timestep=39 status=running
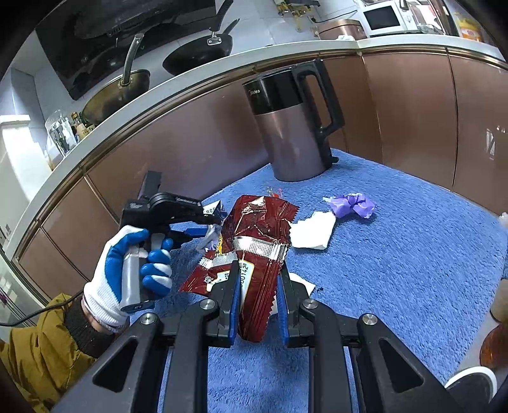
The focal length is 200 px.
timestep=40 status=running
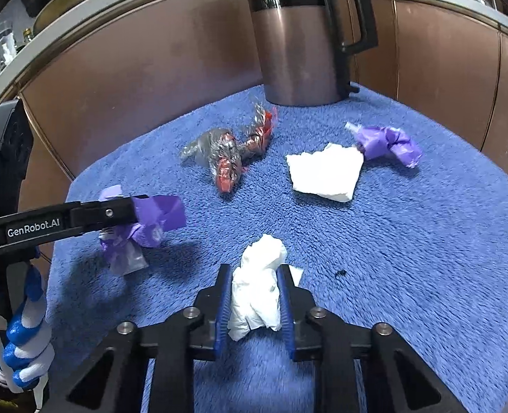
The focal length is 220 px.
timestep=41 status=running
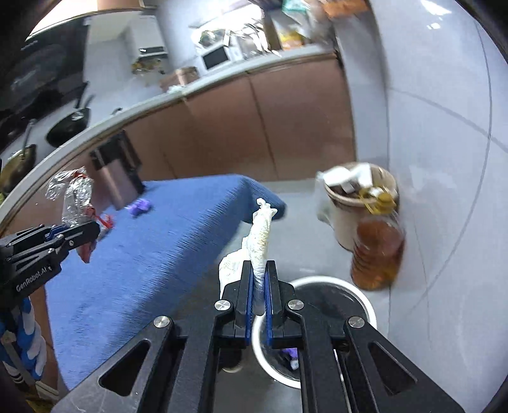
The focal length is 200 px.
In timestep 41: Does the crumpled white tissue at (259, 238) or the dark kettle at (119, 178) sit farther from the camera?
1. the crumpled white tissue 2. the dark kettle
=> 2
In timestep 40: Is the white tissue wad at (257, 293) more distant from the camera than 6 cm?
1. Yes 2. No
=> 1
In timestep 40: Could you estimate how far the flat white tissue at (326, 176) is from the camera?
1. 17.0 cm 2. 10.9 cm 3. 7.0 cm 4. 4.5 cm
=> 1
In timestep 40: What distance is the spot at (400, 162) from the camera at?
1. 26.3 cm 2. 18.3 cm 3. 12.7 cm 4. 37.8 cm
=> 2
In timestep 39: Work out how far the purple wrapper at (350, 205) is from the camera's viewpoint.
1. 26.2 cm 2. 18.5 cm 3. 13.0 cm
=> 1
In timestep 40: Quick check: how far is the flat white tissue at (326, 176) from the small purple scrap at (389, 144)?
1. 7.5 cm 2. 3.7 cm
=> 1
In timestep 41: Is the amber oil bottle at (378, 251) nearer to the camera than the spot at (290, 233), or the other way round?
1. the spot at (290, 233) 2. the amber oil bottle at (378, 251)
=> 2
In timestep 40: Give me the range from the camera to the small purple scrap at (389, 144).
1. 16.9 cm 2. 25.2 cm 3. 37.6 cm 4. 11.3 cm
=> 1
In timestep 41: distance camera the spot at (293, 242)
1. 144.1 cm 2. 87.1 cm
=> 2
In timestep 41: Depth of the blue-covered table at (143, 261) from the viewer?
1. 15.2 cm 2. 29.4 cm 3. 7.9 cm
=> 2
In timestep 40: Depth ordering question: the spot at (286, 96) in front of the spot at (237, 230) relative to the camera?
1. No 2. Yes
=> 1
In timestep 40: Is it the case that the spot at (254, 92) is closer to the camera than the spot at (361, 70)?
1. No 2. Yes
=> 2
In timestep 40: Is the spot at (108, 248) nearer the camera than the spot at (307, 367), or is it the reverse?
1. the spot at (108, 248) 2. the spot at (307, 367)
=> 2
